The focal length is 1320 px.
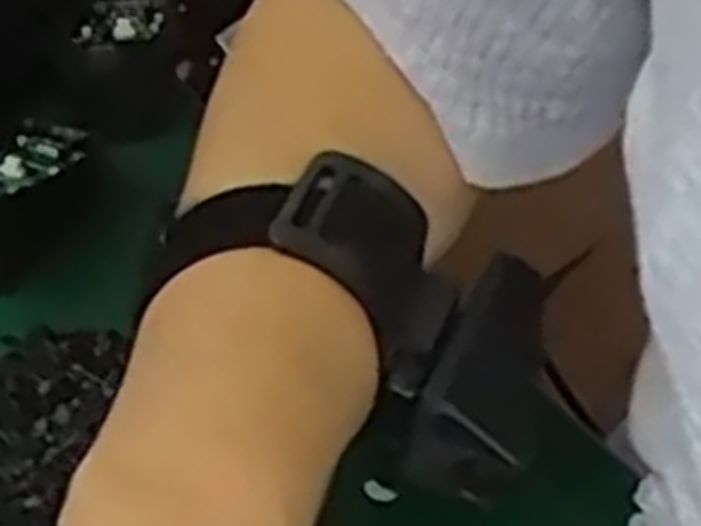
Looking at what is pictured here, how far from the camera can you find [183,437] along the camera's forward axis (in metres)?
0.275

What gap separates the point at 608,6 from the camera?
0.988 feet

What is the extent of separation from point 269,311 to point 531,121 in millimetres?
92

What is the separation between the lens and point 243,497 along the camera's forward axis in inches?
10.28

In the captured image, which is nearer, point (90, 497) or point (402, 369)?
point (90, 497)

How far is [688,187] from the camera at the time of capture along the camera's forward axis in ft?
0.694

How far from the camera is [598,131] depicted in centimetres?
35.1

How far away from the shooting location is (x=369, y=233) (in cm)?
31.1

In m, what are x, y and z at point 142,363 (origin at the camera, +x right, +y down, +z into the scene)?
(-0.048, 0.023, 0.302)

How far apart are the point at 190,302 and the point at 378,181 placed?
2.14 inches

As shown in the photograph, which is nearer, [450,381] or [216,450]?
[216,450]

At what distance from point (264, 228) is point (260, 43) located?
72mm

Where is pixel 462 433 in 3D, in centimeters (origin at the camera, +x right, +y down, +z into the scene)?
(2.5, 3.9, 30.6)

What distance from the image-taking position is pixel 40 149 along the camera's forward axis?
443 millimetres

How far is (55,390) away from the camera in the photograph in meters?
0.376

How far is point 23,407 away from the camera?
0.376m

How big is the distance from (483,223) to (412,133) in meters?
0.033

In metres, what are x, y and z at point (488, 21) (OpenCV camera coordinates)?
(0.032, -0.057, 0.327)

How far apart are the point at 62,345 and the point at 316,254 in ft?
0.406
